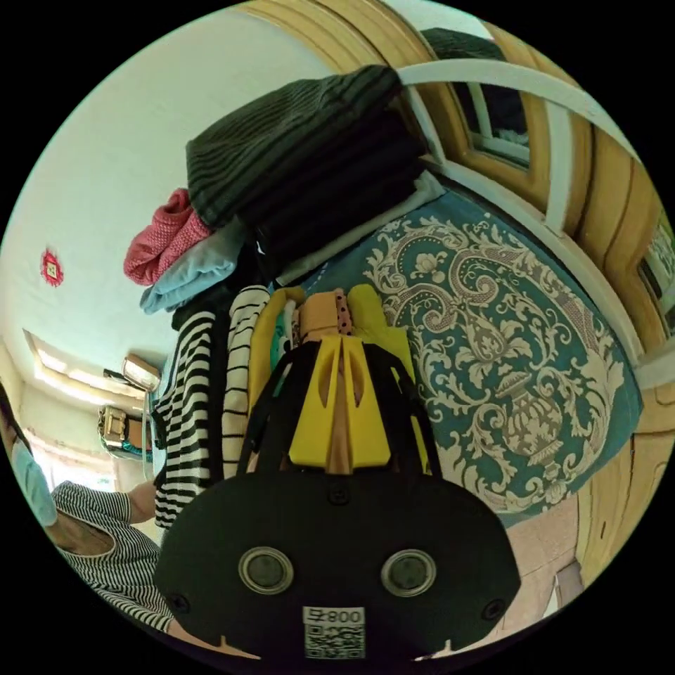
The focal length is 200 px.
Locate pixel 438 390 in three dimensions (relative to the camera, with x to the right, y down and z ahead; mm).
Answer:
(124, 62, 228)

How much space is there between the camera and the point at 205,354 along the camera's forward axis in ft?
0.724

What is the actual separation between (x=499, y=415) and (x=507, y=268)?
203 millimetres

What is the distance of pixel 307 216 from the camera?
280mm

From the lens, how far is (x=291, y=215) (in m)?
0.269

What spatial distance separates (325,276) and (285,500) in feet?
1.302

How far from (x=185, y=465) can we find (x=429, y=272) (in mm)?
423

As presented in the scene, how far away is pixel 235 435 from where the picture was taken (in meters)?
0.174

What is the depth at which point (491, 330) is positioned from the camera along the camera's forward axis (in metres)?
0.206

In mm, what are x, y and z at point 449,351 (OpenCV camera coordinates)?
(142, 14, 234)

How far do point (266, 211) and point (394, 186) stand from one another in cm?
22.4

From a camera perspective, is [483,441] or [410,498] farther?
[483,441]

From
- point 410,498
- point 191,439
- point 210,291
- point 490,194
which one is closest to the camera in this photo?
point 410,498

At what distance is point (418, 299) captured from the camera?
27.8 cm

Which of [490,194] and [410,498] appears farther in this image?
[490,194]

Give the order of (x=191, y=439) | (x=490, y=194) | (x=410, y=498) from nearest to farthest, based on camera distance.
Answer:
(x=410, y=498) < (x=191, y=439) < (x=490, y=194)

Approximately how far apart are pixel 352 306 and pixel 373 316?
4.1cm

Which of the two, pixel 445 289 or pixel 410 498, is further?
pixel 445 289

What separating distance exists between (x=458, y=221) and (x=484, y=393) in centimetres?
28.6

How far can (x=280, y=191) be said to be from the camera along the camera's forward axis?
23.3cm

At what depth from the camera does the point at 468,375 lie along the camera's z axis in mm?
212

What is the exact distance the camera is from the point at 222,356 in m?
0.222

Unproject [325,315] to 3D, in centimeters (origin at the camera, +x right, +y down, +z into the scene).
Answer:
(-2.2, -3.8, 28.2)
